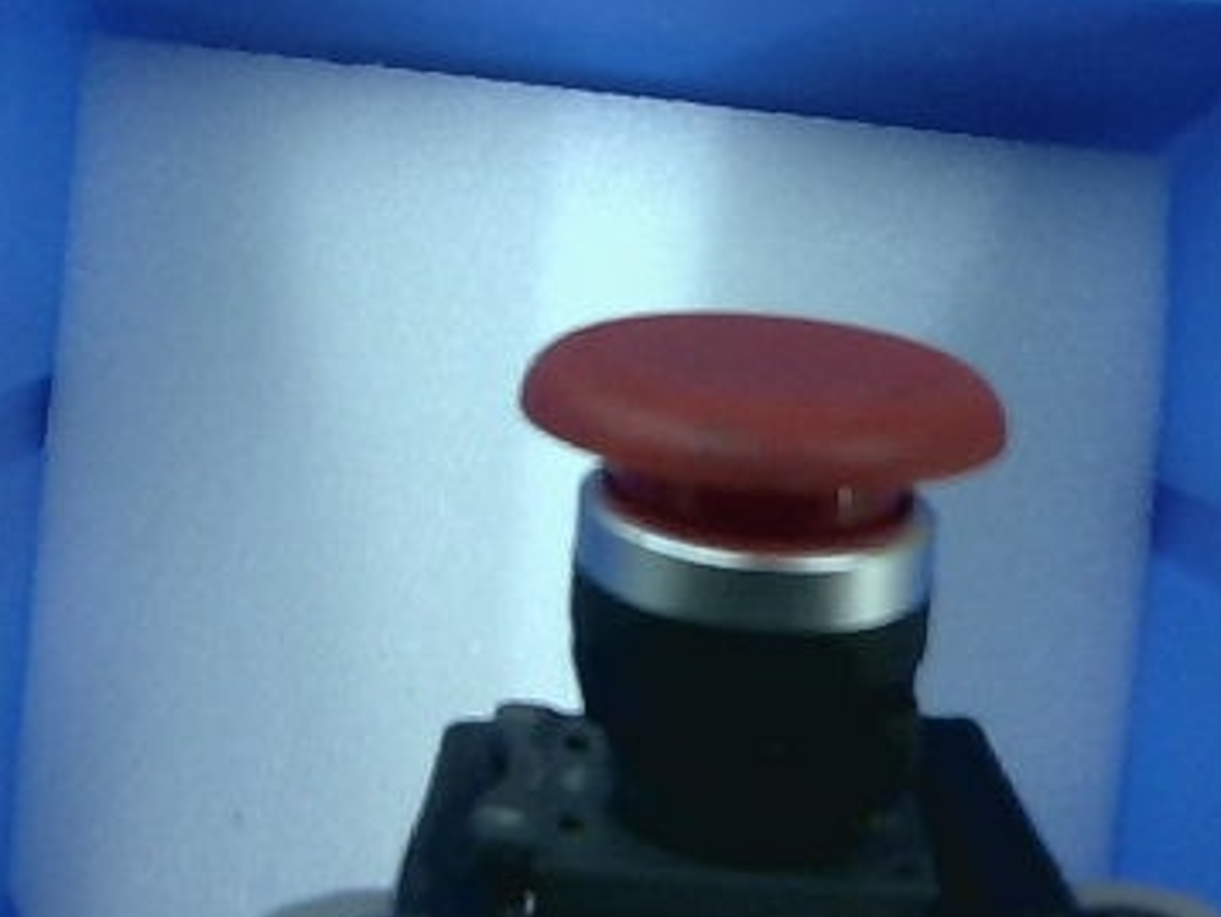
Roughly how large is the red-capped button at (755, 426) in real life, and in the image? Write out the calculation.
Actual span ≈ 4.1 cm
Endpoints: (524, 401), (997, 453)
Span in the image = √((997 − 524)² + (453 − 401)²) = 476 px
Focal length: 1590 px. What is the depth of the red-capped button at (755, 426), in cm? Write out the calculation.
Depth = focal length × actual span / span in the image = 1590 × 4.1 / 476 = 13.7 cm
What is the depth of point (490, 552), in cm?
25.7
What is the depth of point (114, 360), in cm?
25.2
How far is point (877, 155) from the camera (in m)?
0.259
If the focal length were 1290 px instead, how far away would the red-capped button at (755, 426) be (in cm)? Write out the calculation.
Depth = focal length × actual span / span in the image = 1290 × 4.1 / 476 = 11.1 cm
